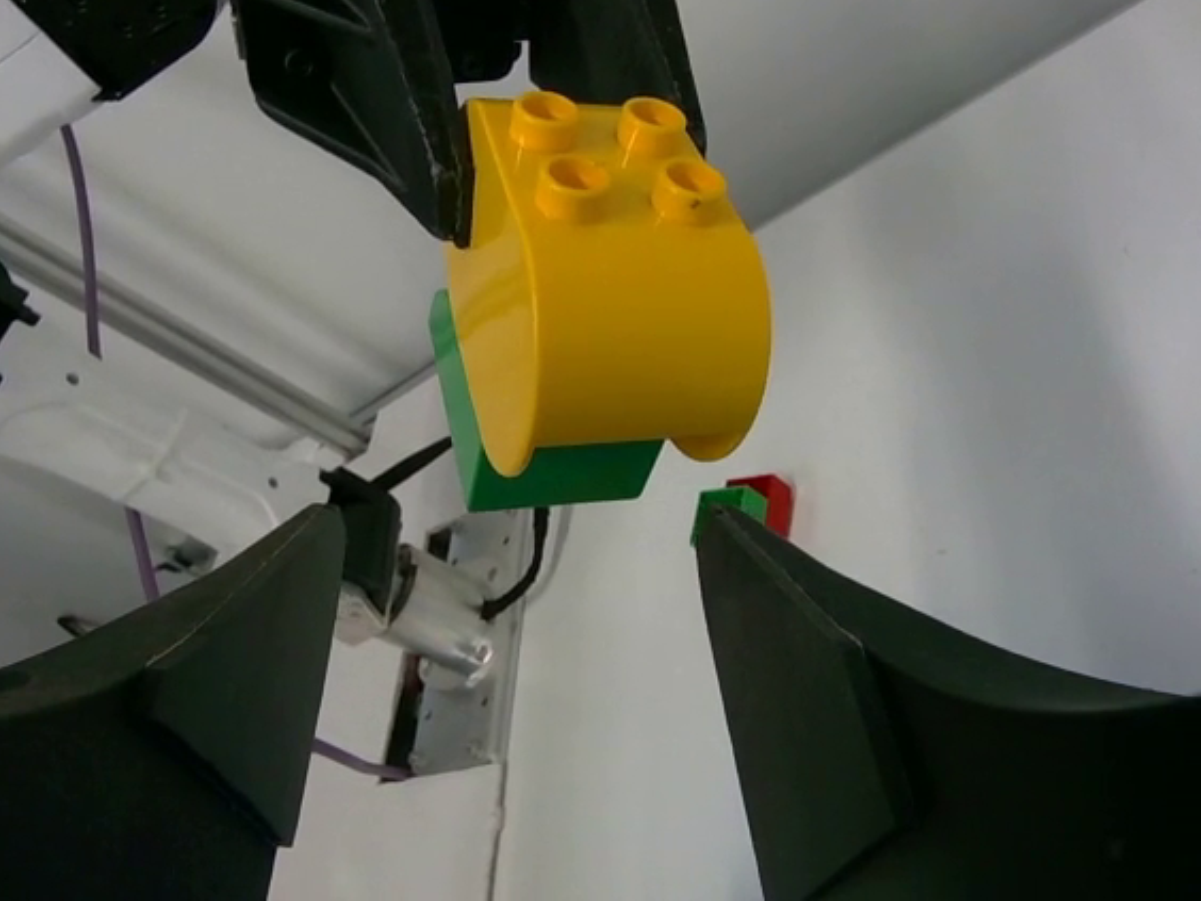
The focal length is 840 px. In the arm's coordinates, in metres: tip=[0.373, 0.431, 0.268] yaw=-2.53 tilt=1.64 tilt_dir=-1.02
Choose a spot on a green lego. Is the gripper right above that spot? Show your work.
Green lego: pixel (593, 473)
Going straight down, the gripper lands at: (1079, 873)
Gap right in the picture ≈ 0.023 m, after correcting for the viewing angle (in raw pixels, the point is left of the landing spot)
Gap up in the picture ≈ -0.007 m, after correcting for the viewing angle (in raw pixels, the point is above the landing spot)
Picture right, in the arm's axes = (cos(yaw), sin(yaw)) = (cos(-2.53), sin(-2.53)) = (-0.819, -0.574)
Picture up, in the arm's axes = (-sin(yaw), cos(yaw)) = (0.574, -0.819)
Move = gap right × picture right + gap up × picture up = 0.023 × (-0.819, -0.574) + (-0.007) × (0.574, -0.819) = (-0.023, -0.007) m
Goal = tip + move = (0.373, 0.431) + (-0.023, -0.007) = (0.350, 0.424) m
Distance to move = √((-0.023)² + (-0.007)²) = 0.024 m
Lined up (within 0.02 m)? 0.024 ≥ 0.02, so no
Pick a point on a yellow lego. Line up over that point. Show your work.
Yellow lego: pixel (607, 284)
Going straight down, the gripper lands at: (1079, 873)
Gap right in the picture ≈ 0.049 m, after correcting for the viewing angle (in raw pixels, the point is left of the landing spot)
Gap up in the picture ≈ -0.009 m, after correcting for the viewing angle (in raw pixels, the point is above the landing spot)
Picture right, in the arm's axes = (cos(yaw), sin(yaw)) = (cos(-2.53), sin(-2.53)) = (-0.819, -0.574)
Picture up, in the arm's axes = (-sin(yaw), cos(yaw)) = (0.574, -0.819)
Move = gap right × picture right + gap up × picture up = 0.049 × (-0.819, -0.574) + (-0.009) × (0.574, -0.819) = (-0.045, -0.021) m
Goal = tip + move = (0.373, 0.431) + (-0.045, -0.021) = (0.328, 0.410) m
Distance to move = √((-0.045)² + (-0.021)²) = 0.050 m
Lined up before the move (within 0.02 m)? 0.050 ≥ 0.02, so no
